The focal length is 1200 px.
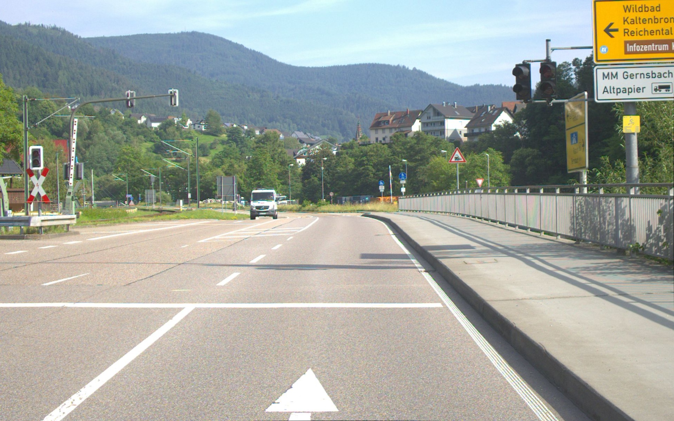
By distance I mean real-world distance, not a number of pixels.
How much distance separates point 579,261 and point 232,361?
1056 centimetres

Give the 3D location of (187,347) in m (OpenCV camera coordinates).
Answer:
(-1.42, 1.36, 11.59)

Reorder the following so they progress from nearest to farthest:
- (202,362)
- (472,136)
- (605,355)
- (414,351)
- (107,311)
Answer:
(605,355) → (202,362) → (414,351) → (107,311) → (472,136)

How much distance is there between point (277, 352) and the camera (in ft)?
37.1

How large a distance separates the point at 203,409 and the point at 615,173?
632 inches

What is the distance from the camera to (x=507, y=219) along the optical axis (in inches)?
1515

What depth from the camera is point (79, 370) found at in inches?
402

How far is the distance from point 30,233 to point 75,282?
20.2m

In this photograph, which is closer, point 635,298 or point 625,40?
point 635,298

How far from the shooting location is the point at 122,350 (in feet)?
37.8

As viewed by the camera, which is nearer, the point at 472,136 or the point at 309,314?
the point at 309,314

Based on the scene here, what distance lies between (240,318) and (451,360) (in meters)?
4.11

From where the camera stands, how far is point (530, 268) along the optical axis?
62.1 ft

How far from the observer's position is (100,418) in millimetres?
8022

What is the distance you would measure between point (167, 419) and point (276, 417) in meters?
0.73

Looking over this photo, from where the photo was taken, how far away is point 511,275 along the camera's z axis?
57.9 feet

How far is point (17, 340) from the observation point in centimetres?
1215

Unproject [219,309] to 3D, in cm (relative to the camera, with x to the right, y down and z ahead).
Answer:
(-145, 130, 1518)

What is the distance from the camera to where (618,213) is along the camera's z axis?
69.3 ft

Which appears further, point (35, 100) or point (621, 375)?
point (35, 100)

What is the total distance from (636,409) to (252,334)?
5983mm

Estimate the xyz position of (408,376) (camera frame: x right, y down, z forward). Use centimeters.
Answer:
(61, 139, 990)

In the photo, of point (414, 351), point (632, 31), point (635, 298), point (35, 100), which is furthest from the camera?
point (35, 100)
